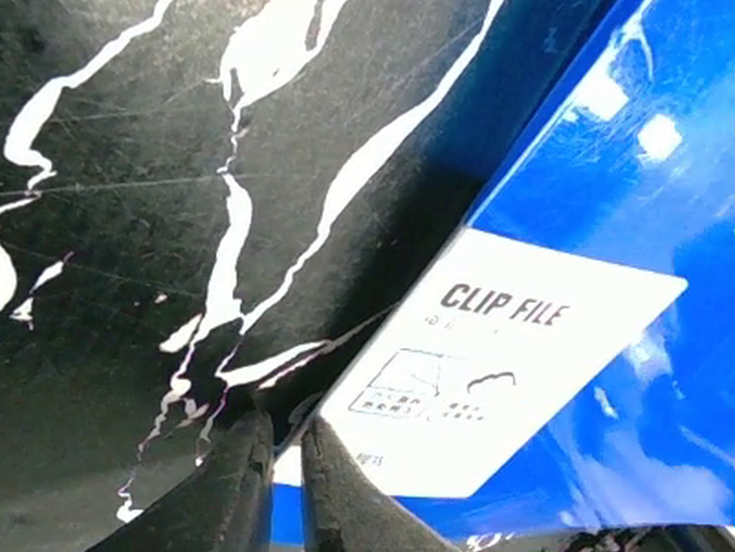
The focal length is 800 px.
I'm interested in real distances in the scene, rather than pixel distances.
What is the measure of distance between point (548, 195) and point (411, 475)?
81 mm

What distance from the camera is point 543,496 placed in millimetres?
219

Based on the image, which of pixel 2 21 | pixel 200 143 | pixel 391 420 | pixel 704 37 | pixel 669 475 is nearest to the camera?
pixel 2 21

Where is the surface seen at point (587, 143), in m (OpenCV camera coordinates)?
(0.034, -0.020, 0.128)

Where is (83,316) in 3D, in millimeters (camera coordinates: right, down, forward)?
(-37, 5, 100)

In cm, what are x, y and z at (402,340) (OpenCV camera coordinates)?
(0.6, 1.2, 14.6)

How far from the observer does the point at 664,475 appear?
0.770 ft

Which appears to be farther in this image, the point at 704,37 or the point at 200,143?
the point at 704,37

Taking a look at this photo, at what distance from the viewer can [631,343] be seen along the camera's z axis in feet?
0.570

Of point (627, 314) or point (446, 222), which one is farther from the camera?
point (627, 314)

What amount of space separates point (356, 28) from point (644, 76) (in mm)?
51

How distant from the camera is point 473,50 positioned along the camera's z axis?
107mm

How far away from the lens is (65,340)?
0.101 metres

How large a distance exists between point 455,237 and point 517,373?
0.045 m

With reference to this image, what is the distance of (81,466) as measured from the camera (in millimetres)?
123

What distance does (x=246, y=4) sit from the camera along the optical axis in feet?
0.268

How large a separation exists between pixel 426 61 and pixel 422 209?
3.0cm

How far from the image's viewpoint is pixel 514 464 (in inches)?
7.81

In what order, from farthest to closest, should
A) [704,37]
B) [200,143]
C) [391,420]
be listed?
[391,420], [704,37], [200,143]

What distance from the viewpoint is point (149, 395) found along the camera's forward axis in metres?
0.120

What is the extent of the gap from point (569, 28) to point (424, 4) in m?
0.029

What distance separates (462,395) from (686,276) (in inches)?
1.97

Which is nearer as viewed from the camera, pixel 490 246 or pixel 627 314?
pixel 490 246
